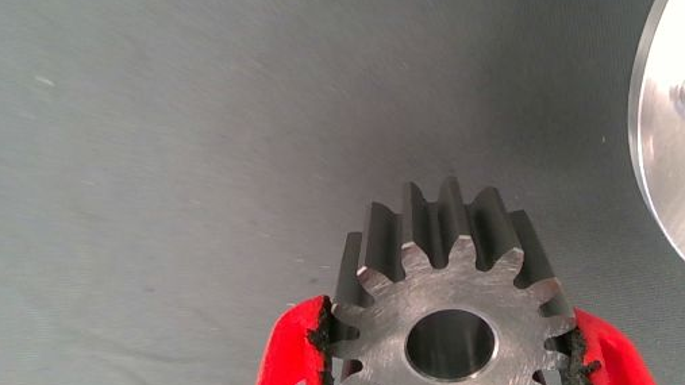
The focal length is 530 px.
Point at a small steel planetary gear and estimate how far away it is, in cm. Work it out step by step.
Position in the image: (451, 305)
Edges: (338, 287), (568, 329)
Apparent size = √((568 − 338)² + (329 − 287)²) = 234 px
Actual size ≈ 3.9 cm
Depth = focal length × actual size / apparent size = 530 × 3.9 / 234 = 8.8 cm
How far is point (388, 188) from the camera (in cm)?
14.4
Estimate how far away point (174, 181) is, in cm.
14.6
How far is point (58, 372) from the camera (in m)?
0.182
